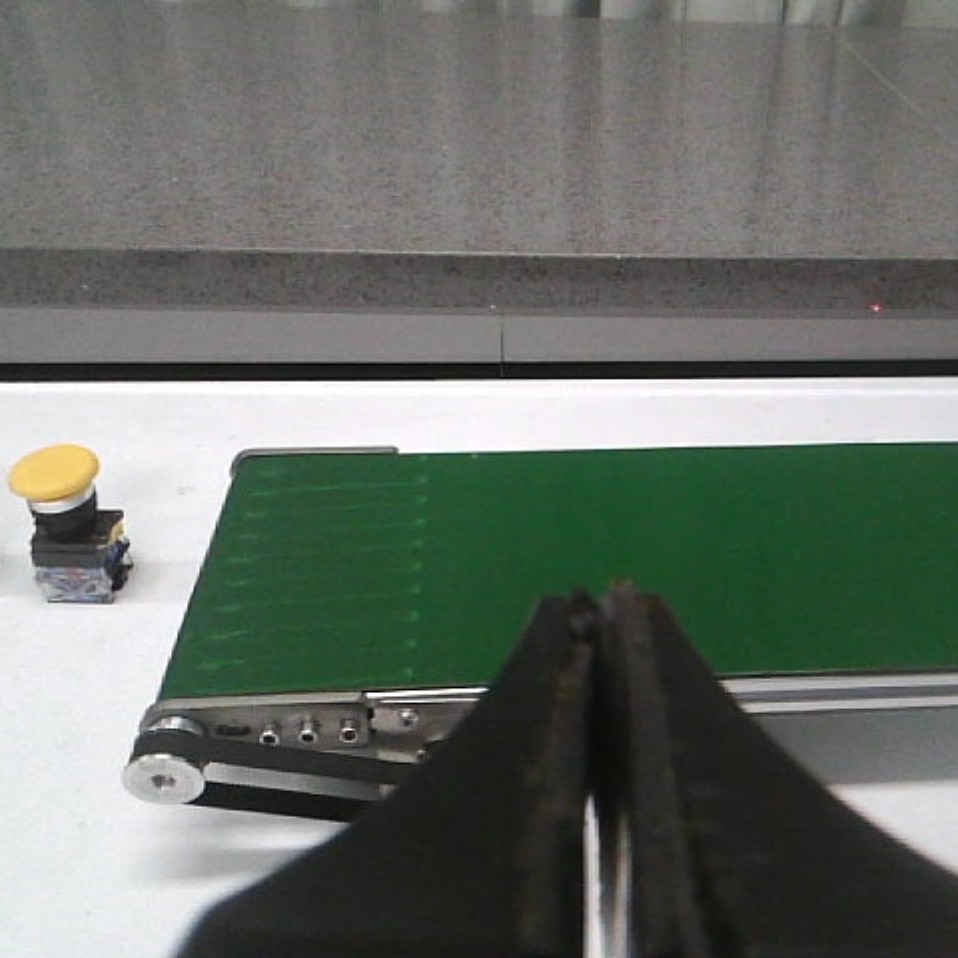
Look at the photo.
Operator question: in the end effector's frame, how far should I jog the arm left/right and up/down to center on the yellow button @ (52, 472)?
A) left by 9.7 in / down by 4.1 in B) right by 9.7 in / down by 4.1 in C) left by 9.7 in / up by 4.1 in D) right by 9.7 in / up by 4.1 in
A
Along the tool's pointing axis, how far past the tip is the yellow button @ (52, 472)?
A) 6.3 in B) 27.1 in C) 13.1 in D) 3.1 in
C
